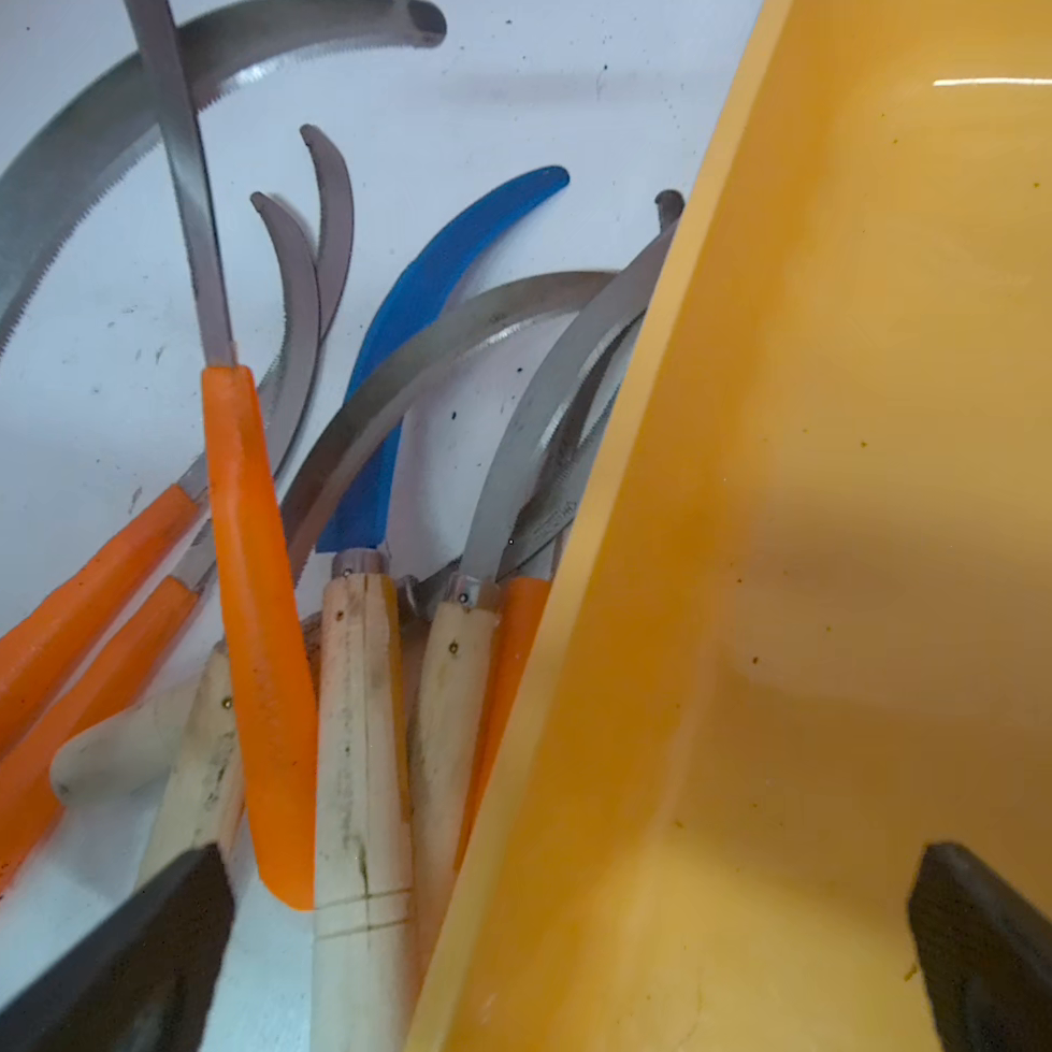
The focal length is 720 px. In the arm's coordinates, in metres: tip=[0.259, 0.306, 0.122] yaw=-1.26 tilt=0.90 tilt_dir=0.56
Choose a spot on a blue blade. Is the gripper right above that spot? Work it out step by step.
Blue blade: pixel (421, 291)
Where the gripper would land: (704, 845)
Gap right in the picture ≈ -0.094 m
Gap up in the picture ≈ 0.173 m
Picture right, in the arm's axes = (cos(yaw), sin(yaw)) = (cos(-1.26), sin(-1.26)) = (0.306, -0.952)
Picture up, in the arm's axes = (-sin(yaw), cos(yaw)) = (0.952, 0.306)
Move = gap right × picture right + gap up × picture up = -0.094 × (0.306, -0.952) + 0.173 × (0.952, 0.306) = (0.136, 0.142) m
Goal = tip + move = (0.259, 0.306) + (0.136, 0.142) = (0.395, 0.448) m
Distance to move = √(0.136² + 0.142²) = 0.197 m
Lined up (within 0.02 m)? 0.197 ≥ 0.02, so no
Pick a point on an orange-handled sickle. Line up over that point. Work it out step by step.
Orange-handled sickle: pixel (263, 627)
Where the gripper would land: (704, 845)
Gap right in the picture ≈ -0.097 m
Gap up in the picture ≈ 0.046 m
Picture right, in the arm's axes = (cos(yaw), sin(yaw)) = (cos(-1.26), sin(-1.26)) = (0.306, -0.952)
Picture up, in the arm's axes = (-sin(yaw), cos(yaw)) = (0.952, 0.306)
Move = gap right × picture right + gap up × picture up = -0.097 × (0.306, -0.952) + 0.046 × (0.952, 0.306) = (0.014, 0.106) m
Goal = tip + move = (0.259, 0.306) + (0.014, 0.106) = (0.273, 0.412) m
Distance to move = √(0.014² + 0.106²) = 0.107 m
Lined up already (within 0.02 m)? 0.107 ≥ 0.02, so no
